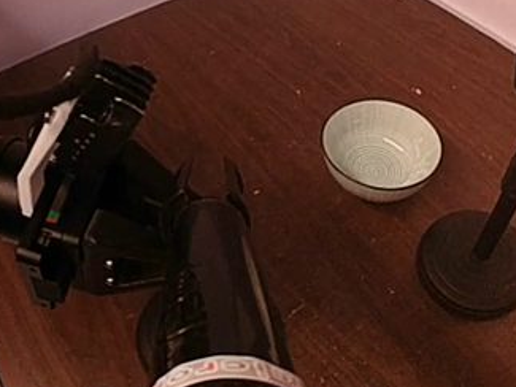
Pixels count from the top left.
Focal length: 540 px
[request] Set the gripper width for the bowl at (381, 146): how wide is it? Give it in inches.
[reply] 4.3
[request] How far does the camera sit from the bowl at (381, 146)? Give it in inches.
[reply] 20.3
